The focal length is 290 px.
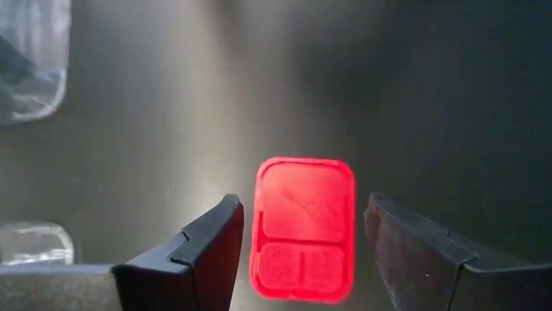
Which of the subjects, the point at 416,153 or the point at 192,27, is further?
the point at 192,27

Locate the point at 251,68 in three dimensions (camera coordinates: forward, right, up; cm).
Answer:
(24.1, -2.1, 7.3)

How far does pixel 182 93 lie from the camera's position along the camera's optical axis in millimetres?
238

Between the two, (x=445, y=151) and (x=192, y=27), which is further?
(x=192, y=27)

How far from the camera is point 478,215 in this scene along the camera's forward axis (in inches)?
8.32

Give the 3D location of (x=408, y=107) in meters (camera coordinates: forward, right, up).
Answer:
(0.230, 0.107, 0.039)

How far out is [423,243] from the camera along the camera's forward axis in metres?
0.069

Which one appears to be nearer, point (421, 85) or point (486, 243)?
point (486, 243)

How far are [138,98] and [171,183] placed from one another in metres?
0.079

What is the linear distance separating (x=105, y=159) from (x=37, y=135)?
0.063 m

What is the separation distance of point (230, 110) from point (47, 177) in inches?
6.13

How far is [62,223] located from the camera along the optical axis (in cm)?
21.9

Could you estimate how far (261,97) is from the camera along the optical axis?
235 mm

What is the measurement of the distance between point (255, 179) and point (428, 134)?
0.141 meters

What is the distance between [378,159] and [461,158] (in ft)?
0.215

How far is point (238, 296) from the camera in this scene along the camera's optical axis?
0.673 ft

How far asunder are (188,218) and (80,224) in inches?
3.35

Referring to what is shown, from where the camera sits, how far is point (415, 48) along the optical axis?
0.240 metres

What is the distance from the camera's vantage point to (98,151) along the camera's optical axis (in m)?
0.230

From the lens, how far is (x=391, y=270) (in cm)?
8.5

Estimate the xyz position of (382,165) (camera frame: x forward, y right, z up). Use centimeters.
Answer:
(22.1, 8.3, -0.8)
